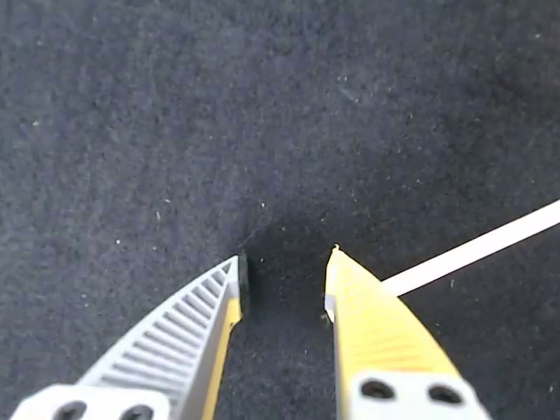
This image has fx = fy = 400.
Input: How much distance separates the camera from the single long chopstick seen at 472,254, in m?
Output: 0.123 m
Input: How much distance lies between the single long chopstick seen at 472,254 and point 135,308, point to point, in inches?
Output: 4.1 in
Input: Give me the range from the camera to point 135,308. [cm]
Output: 12.3 cm
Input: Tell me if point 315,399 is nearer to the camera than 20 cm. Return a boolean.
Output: True
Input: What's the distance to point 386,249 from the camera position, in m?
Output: 0.122 m
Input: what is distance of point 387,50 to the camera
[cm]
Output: 11.1 cm
